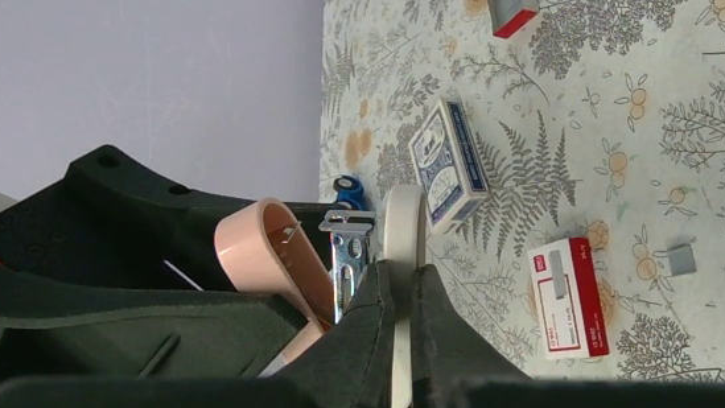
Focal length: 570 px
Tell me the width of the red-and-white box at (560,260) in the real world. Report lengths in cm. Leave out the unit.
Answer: 3.9
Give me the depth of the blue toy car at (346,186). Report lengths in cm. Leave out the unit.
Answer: 63.0
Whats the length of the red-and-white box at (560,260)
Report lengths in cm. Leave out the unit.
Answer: 6.6
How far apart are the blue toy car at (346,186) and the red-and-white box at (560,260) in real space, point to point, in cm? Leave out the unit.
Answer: 33.9
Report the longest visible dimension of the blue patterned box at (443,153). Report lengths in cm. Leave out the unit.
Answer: 9.3
